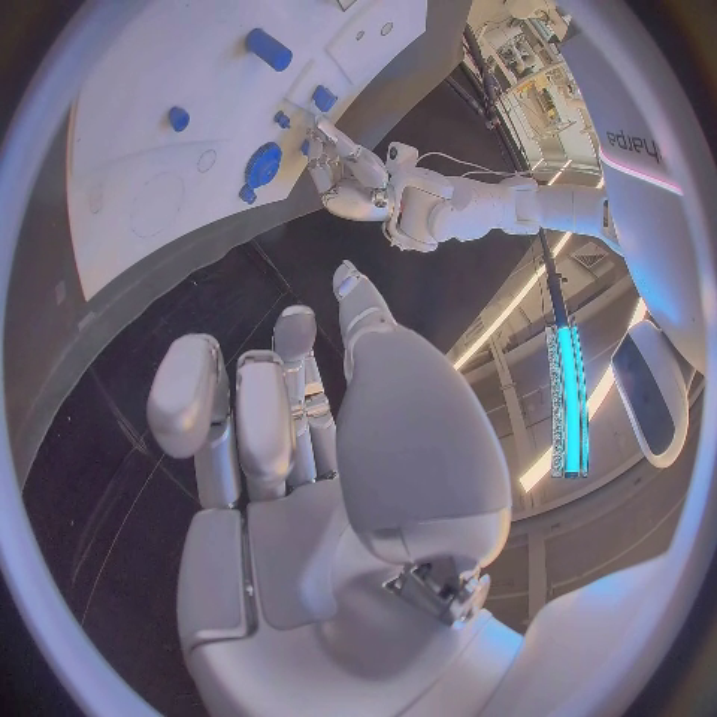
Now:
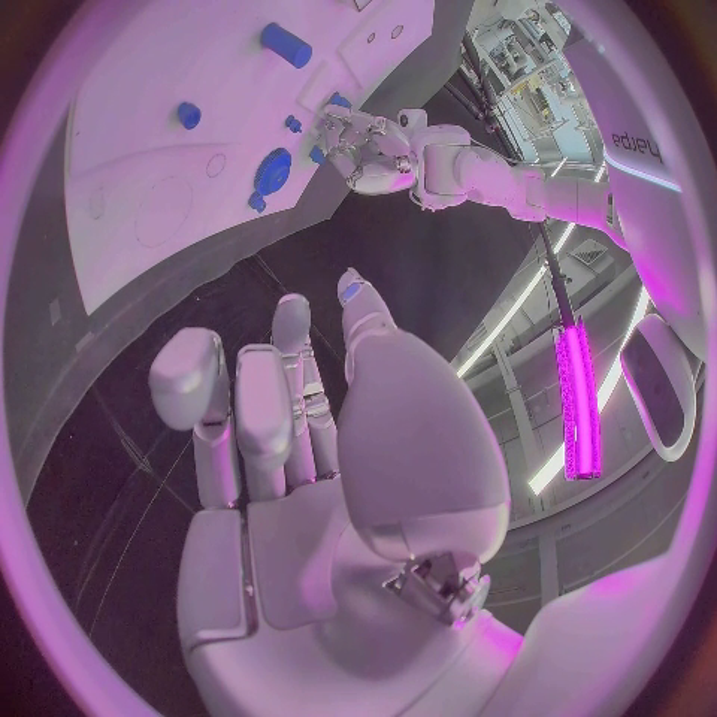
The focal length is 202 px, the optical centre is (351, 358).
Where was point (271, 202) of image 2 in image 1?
[261, 194]
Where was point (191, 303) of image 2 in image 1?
[188, 287]
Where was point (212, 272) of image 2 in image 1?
[207, 259]
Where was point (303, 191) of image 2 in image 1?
[297, 182]
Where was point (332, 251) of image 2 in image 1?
[329, 240]
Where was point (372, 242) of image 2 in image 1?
[369, 232]
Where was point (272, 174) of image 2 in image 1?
[262, 167]
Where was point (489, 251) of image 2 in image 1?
[487, 247]
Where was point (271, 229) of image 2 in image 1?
[264, 217]
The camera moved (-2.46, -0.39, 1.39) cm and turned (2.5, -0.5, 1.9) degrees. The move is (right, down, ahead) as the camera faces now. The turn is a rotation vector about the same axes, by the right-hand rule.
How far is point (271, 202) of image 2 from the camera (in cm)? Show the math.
Same point in image 1: (261, 194)
Lens distortion: too large to triangulate
Estimated depth ~ 29.1 cm
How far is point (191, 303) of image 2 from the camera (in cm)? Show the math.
Same point in image 1: (188, 287)
Lens distortion: too large to triangulate
Estimated depth ~ 53.4 cm
